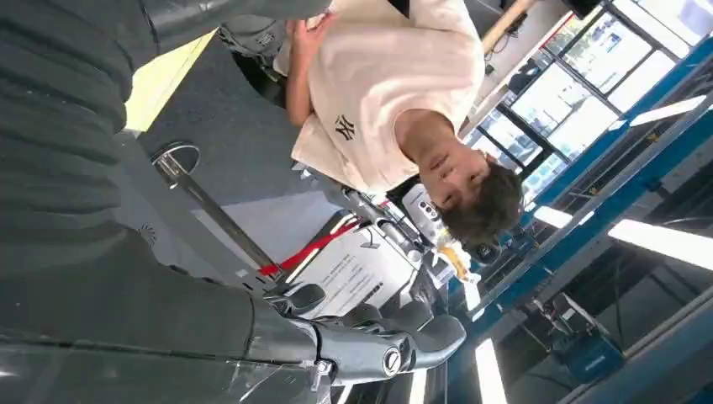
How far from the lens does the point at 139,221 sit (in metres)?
1.41
